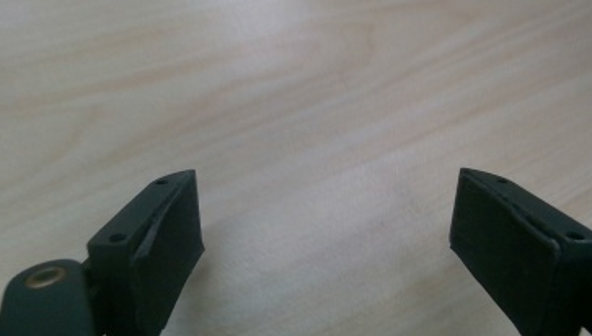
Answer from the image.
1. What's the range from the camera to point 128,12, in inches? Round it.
6in
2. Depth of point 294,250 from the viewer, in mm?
113mm
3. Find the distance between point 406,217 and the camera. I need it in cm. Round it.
12cm
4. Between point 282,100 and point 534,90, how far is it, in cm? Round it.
11cm
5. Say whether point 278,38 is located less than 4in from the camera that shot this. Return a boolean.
false
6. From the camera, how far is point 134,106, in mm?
134mm
